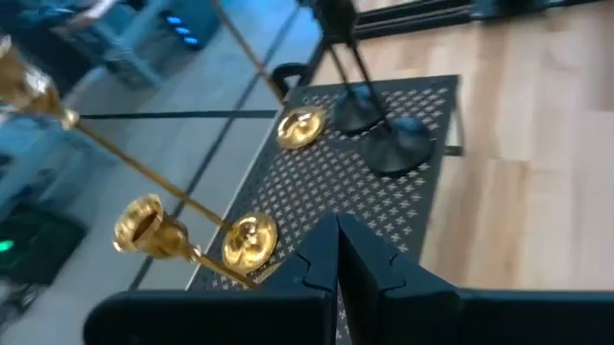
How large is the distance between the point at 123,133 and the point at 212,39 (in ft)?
4.67

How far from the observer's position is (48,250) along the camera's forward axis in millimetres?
1973

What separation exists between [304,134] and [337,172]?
72 mm

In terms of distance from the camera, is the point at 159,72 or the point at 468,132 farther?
the point at 159,72

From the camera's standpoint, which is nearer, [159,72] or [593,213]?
[593,213]

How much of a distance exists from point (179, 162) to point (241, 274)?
221.5cm

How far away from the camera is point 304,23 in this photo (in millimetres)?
2687

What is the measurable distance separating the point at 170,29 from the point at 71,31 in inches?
36.88

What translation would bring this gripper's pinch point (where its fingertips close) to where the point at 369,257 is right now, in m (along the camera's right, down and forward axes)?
(0.004, -0.001, -0.039)

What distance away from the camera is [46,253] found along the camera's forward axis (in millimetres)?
1961

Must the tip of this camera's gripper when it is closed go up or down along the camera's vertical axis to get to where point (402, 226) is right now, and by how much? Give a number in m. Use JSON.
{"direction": "down", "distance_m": 0.025}

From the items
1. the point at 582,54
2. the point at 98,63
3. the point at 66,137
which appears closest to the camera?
the point at 582,54

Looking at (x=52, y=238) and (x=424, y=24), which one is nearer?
(x=424, y=24)

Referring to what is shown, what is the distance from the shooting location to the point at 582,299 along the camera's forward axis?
0.03 meters

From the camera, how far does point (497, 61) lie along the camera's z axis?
0.51 meters

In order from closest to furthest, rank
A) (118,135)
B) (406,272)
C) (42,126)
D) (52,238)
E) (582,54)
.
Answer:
(406,272) → (582,54) → (52,238) → (42,126) → (118,135)

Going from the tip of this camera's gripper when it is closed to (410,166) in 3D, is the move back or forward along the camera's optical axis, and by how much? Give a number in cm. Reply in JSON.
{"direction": "forward", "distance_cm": 17.9}

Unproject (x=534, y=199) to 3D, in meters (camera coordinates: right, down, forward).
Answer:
(0.268, 0.028, 0.364)

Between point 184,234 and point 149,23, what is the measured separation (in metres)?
3.78

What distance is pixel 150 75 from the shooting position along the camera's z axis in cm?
333.0

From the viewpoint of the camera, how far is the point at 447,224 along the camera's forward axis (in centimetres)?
39.3

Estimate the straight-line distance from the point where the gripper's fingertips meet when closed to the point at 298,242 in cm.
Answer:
20.2

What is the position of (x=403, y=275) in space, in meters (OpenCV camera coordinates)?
(0.019, 0.020, 0.063)

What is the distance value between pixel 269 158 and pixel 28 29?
412.1 cm

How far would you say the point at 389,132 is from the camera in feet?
0.98

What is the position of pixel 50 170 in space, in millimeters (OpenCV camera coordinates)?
(-2147, -50, 2550)

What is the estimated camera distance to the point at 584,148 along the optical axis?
0.37m
